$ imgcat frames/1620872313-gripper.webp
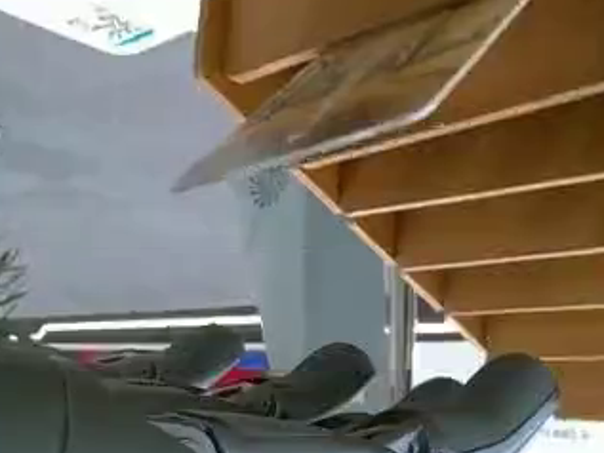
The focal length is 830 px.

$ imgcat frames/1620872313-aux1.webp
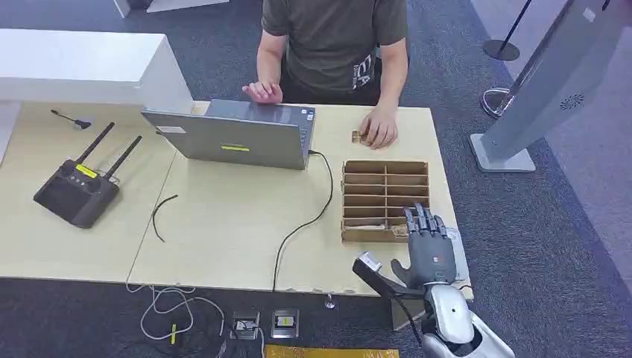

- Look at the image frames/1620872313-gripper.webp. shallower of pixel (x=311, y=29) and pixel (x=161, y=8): pixel (x=311, y=29)
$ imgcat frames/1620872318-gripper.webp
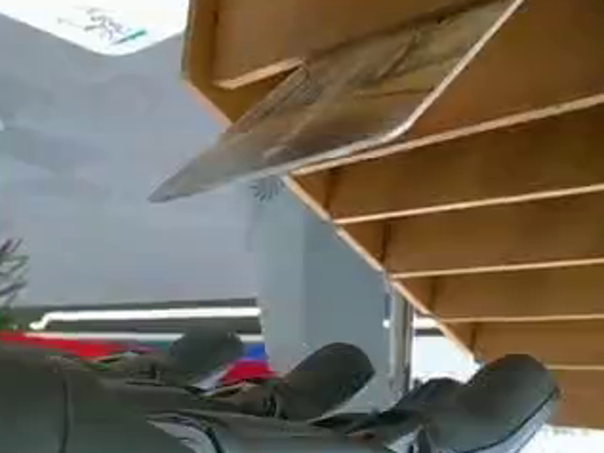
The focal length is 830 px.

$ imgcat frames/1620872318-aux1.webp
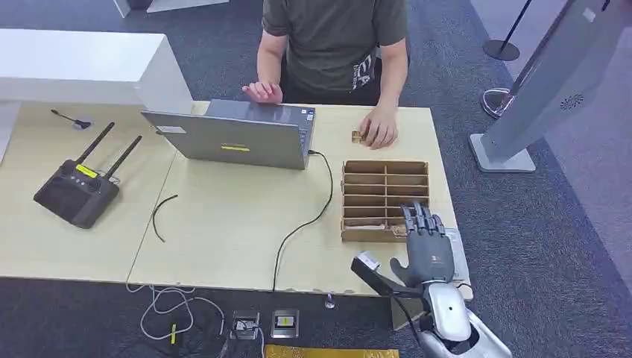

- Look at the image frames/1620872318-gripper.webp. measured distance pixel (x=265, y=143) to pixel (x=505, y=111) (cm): 5.7
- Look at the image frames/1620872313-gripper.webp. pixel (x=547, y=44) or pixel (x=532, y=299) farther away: pixel (x=532, y=299)
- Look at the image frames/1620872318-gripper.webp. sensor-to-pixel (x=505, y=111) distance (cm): 16.6
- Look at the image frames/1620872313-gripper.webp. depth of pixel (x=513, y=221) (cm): 21.6
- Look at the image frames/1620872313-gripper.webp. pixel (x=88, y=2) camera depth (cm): 24.7
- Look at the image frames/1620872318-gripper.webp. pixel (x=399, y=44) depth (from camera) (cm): 14.8
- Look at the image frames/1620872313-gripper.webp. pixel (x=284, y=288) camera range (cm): 136.1
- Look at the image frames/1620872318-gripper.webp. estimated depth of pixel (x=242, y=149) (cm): 14.0
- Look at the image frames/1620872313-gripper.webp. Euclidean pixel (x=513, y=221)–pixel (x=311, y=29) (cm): 7.8
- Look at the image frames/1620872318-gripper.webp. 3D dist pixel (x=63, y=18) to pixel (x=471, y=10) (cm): 15.7
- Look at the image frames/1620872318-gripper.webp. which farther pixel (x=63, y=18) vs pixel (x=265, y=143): pixel (x=63, y=18)
